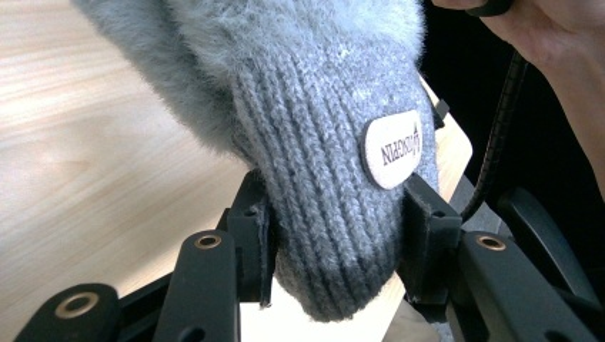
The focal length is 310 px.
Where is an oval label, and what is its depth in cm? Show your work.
Position in the image: (393, 148)
Edge pixels: (392, 116), (392, 188)
Span in pixels = 188 - 116 = 72 px
Real span ≈ 1.9 cm
Depth = focal length · real span / span in pixels = 310 · 1.9 / 72 = 8.2 cm
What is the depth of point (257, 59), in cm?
7.4
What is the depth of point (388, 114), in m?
0.082
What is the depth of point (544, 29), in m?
0.183
